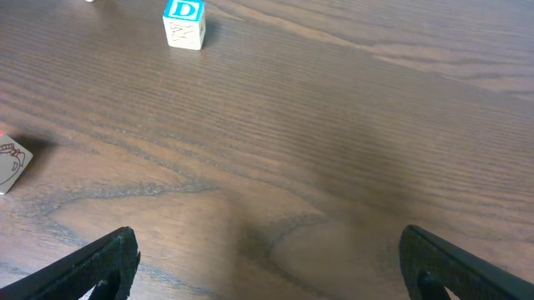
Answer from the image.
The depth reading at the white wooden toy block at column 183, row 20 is twenty-two centimetres.
